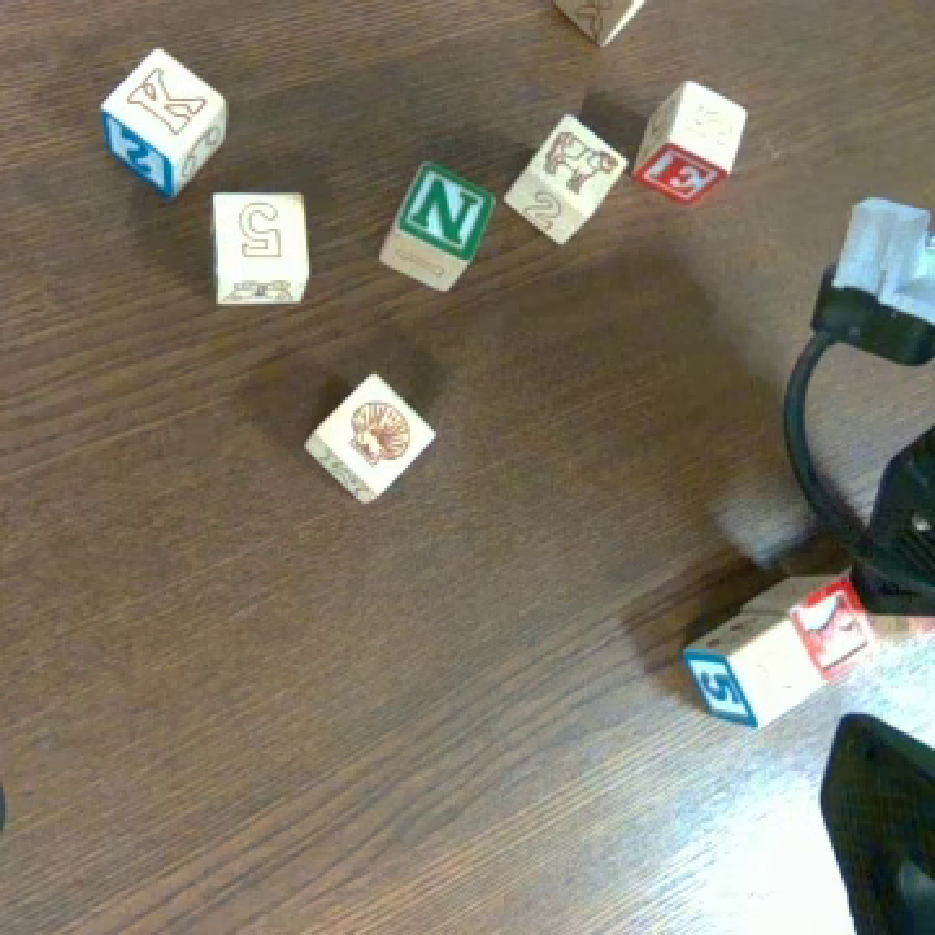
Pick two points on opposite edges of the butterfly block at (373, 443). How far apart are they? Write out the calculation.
Actual size ≈ 3.0 cm
Opposite edges: (337, 407), (401, 472)
Size in the image = √((401 − 337)² + (472 − 407)²) = 91 px
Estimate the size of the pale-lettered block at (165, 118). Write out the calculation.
Actual size ≈ 3.9 cm
Opposite edges: (128, 163), (200, 78)
Size in the image = √((200 − 128)² + (163 − 78)²) = 111 px
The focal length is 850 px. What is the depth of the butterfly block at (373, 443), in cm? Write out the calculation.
Depth = focal length × actual size / size in the image = 850 × 3.0 / 91 = 28.0 cm
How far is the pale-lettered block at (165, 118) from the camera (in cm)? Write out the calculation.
Depth = focal length × actual size / size in the image = 850 × 3.9 / 111 = 29.9 cm
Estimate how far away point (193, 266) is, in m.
0.307
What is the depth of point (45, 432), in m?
0.285
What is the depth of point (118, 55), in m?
0.313
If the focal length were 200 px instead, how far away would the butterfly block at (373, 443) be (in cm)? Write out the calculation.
Depth = focal length × actual size / size in the image = 200 × 3.0 / 91 = 6.6 cm
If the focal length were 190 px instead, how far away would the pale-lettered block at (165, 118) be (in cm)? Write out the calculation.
Depth = focal length × actual size / size in the image = 190 × 3.9 / 111 = 6.7 cm
